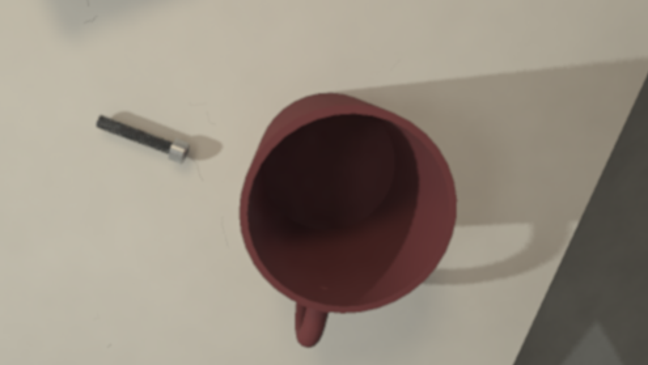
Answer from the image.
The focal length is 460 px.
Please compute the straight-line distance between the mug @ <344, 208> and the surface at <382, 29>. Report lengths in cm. 9.8 centimetres
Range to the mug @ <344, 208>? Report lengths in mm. 262 millimetres
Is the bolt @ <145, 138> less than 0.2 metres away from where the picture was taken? No
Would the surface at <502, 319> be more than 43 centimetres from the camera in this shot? No
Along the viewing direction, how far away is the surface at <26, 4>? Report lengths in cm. 22.9 centimetres
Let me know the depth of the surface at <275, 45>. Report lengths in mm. 243 millimetres
